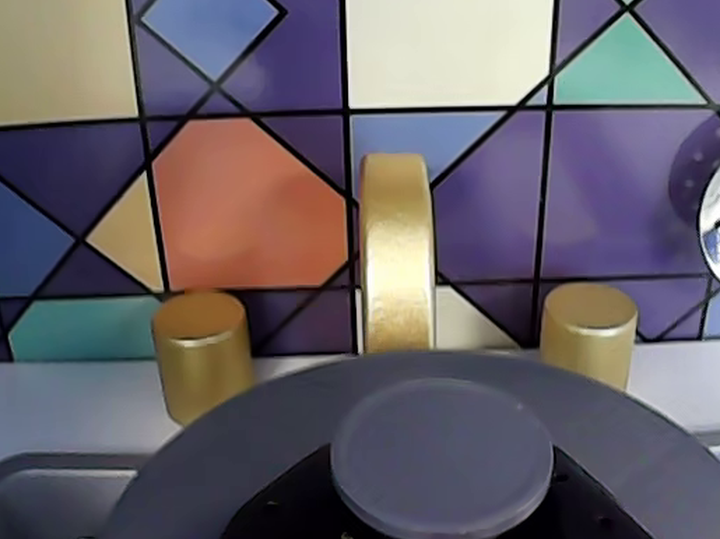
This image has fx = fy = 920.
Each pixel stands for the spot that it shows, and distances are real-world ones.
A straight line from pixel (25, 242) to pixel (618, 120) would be 18.8 cm long.
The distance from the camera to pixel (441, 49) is 26.0 cm.
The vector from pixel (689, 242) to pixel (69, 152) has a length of 19.6 cm.
